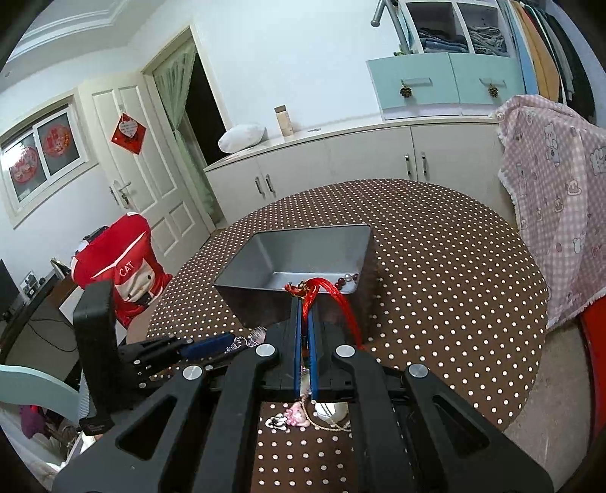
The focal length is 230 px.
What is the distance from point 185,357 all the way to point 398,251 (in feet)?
0.874

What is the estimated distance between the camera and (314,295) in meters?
0.121

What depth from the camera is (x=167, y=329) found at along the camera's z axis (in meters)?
0.276

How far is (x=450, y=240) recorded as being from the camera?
10.09 inches

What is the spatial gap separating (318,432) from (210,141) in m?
2.552

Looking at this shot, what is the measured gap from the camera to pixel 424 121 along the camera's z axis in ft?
2.392

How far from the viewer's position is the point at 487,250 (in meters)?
0.215

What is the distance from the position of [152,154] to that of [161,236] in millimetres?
756

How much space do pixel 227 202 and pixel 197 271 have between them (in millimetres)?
1053

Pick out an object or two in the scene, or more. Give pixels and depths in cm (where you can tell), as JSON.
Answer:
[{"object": "white cabinets", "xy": [341, 156], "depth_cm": 95.4}, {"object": "tray", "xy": [303, 262], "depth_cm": 28.0}, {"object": "red cord", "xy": [333, 294]}]

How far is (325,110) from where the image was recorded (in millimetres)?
1253

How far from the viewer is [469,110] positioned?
68.0cm

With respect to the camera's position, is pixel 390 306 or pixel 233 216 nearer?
pixel 390 306

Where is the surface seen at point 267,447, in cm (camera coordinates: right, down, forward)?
(-2.7, 15.4, 13.0)

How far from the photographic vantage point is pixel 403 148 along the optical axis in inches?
32.66

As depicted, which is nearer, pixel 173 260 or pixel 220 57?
pixel 220 57

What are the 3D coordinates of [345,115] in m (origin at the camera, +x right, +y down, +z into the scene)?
(0.257, -0.790, 1.234)

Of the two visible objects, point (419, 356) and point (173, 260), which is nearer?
point (419, 356)
